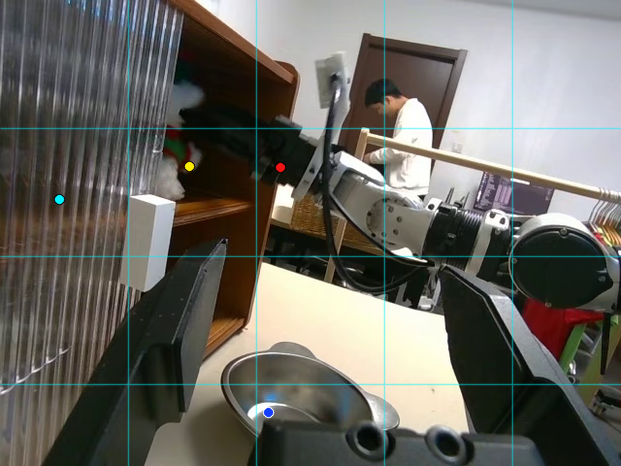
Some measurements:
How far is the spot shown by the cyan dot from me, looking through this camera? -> around 7.5in
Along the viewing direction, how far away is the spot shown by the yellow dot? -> around 15.0in
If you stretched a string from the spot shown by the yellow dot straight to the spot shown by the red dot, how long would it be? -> around 3.8in
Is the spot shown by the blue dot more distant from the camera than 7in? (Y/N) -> Y
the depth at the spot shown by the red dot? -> around 13.9in
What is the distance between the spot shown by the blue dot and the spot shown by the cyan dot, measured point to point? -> around 10.9in
